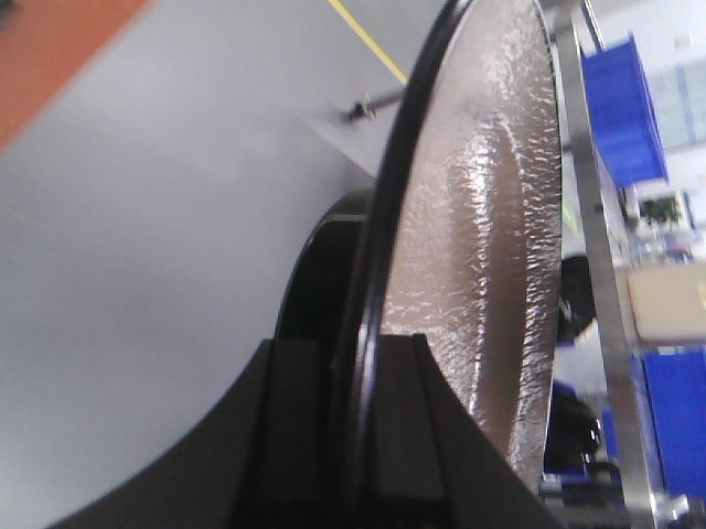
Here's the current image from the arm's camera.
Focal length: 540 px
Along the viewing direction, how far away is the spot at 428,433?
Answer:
~8.3 centimetres
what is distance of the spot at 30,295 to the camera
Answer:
~109.2 centimetres
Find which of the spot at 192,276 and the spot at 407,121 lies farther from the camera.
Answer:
the spot at 192,276
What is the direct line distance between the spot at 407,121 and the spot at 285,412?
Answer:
~6.2 centimetres
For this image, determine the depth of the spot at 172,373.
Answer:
~135.4 centimetres
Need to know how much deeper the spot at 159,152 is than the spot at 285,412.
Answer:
~133.5 centimetres
